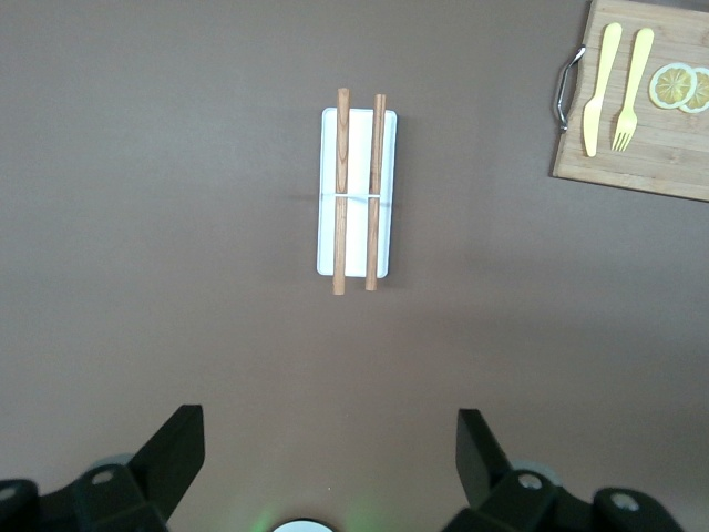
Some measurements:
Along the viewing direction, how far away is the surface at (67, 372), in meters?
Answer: 0.689m
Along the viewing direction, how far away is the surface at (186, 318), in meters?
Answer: 0.670m
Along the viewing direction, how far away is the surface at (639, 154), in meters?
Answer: 0.608m
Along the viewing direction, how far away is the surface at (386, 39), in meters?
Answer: 0.594m
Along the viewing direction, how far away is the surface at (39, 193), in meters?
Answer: 0.637m
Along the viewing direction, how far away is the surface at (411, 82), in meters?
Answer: 0.604m
